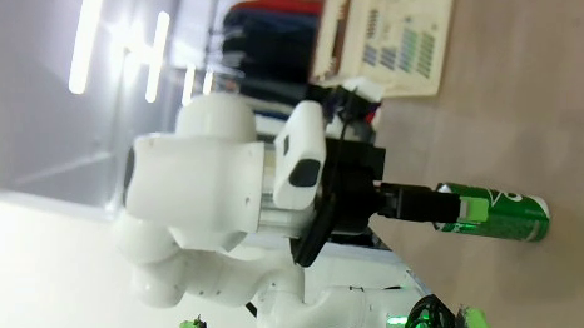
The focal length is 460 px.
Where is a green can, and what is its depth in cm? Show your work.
Location: (493, 213)
Edges: (490, 236), (495, 191)
Size in the image = √((495 − 490)² + (236 − 191)²) = 45 px
True size ≈ 4.6 cm
Depth = focal length × true size / size in the image = 460 × 4.6 / 45 = 47.0 cm
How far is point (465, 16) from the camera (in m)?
0.737
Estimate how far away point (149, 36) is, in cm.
325.9
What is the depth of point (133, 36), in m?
3.150
